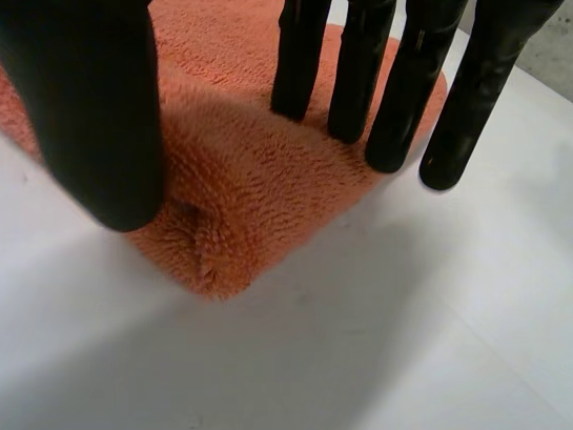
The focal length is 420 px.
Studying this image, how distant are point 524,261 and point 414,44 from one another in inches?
5.16

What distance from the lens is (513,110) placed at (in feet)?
1.248

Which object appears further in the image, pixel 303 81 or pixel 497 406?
pixel 303 81

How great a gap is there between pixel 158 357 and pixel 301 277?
0.170 feet

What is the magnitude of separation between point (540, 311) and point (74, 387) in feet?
0.571

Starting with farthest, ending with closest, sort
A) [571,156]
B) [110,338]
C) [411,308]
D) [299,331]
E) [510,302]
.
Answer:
[571,156] > [510,302] > [411,308] > [299,331] > [110,338]

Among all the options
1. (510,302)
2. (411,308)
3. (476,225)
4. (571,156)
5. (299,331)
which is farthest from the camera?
(571,156)

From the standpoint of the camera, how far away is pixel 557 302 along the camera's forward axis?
18.2cm

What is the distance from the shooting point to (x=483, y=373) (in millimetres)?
135

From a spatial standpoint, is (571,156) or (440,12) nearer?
(440,12)

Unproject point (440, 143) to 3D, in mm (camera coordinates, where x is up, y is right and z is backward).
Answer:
(22, 46, -122)

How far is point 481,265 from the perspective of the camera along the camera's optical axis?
179mm

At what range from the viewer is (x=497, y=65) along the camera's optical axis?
107 millimetres

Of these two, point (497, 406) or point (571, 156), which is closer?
point (497, 406)

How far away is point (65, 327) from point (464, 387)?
115 mm

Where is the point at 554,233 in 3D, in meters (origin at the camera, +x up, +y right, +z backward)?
(-0.011, 0.152, -0.228)

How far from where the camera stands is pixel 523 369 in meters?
0.143

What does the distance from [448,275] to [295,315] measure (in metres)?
0.075

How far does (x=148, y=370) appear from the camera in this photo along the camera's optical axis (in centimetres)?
9.8

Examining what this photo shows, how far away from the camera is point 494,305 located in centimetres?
16.4

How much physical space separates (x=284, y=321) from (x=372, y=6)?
0.326 feet

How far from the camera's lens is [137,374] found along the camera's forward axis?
9.6 cm

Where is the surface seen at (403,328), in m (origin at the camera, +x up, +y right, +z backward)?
(-0.038, 0.039, -0.137)
